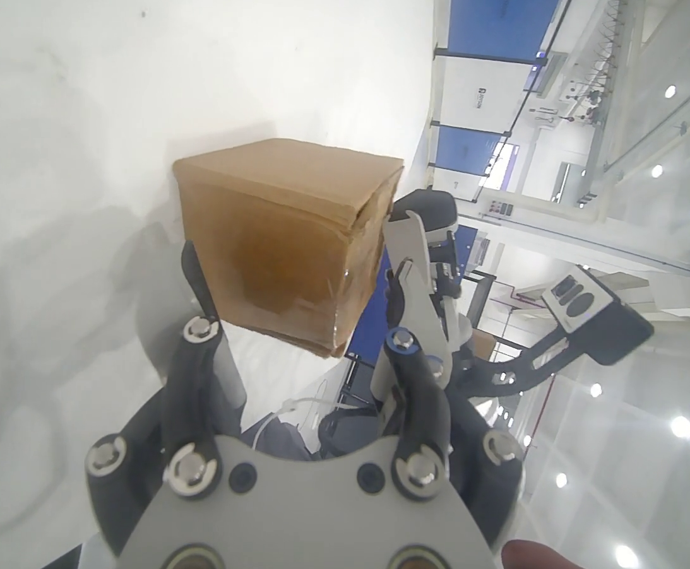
Q: Could you figure out which of the spot at pixel (x=637, y=233) and the spot at pixel (x=193, y=356) is farther away?
A: The spot at pixel (x=637, y=233)
Q: camera to the spot at pixel (x=302, y=94) distance pls
A: 7.4 inches
Q: Can you estimate how far the spot at pixel (x=486, y=21) is from the spot at pixel (x=591, y=11)?
A: 109.9 inches
Q: Between the spot at pixel (x=187, y=190) and the spot at pixel (x=193, y=356), how far is it?
A: 2.8 inches
Q: Find the depth of the spot at pixel (x=187, y=190).
A: 4.6 inches
Q: Depth to the spot at pixel (x=486, y=21), please.
A: 110.1 inches
Q: The spot at pixel (x=591, y=11) — depth?
A: 157.0 inches
